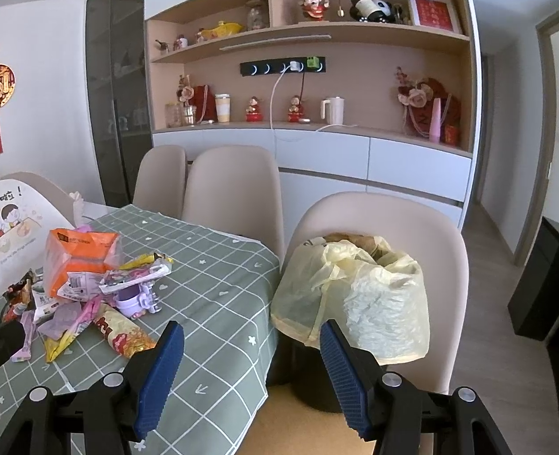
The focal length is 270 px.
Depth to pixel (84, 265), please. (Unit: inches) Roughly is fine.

14 in.

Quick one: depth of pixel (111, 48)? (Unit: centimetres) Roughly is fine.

137 cm.

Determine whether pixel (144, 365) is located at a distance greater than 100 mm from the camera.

No.

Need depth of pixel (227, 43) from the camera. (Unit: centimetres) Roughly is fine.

117 cm.

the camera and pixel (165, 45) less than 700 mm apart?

No.

